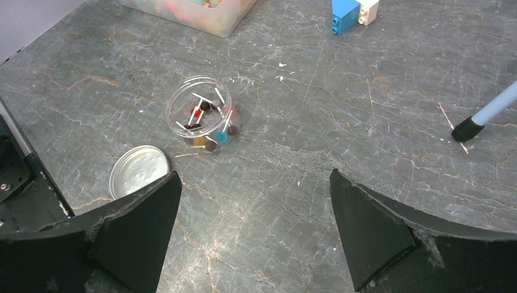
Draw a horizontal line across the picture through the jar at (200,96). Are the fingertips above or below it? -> Below
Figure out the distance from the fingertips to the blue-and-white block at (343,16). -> ~0.321 m
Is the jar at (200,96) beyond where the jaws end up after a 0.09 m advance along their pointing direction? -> Yep
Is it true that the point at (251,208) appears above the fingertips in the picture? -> Nope
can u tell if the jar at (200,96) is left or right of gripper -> Left
